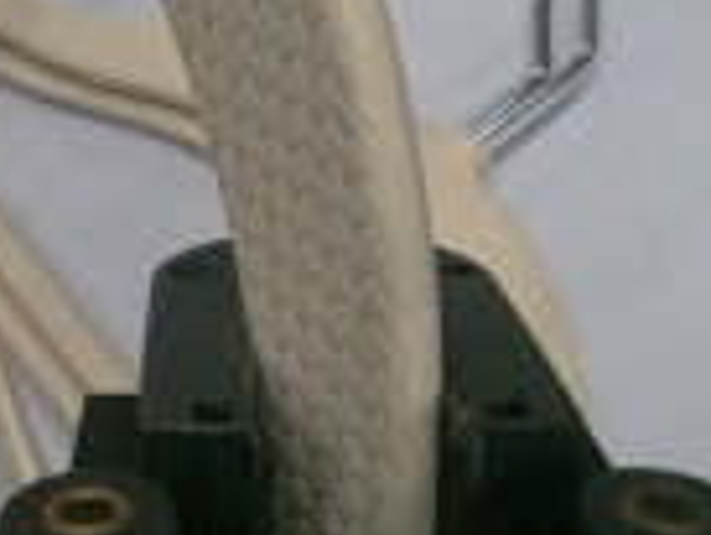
What distance separates pixel (x=537, y=23) from the camera?
A) 429 millimetres
B) 214 millimetres
C) 858 millimetres
B)
Which is nearer to us in this shot, pixel (x=474, y=527) or pixel (x=651, y=158)?
A) pixel (x=474, y=527)
B) pixel (x=651, y=158)
A)
Along the viewing direction, how far away is pixel (x=531, y=205)?
A) 704 millimetres
B) 376 millimetres
C) 201 millimetres
D) 107 millimetres
C)
Pixel (x=521, y=168) is how far from the camera?
A) 76 millimetres
B) 46 millimetres
C) 124 millimetres
D) 203 millimetres
D)
Looking at this photo, what's the depth of pixel (x=127, y=148)?
A) 197 millimetres
B) 103 millimetres
C) 54 millimetres
A)
Please tell me the depth of pixel (x=12, y=137) as seen from the camera.
A) 195 millimetres
B) 411 millimetres
A)
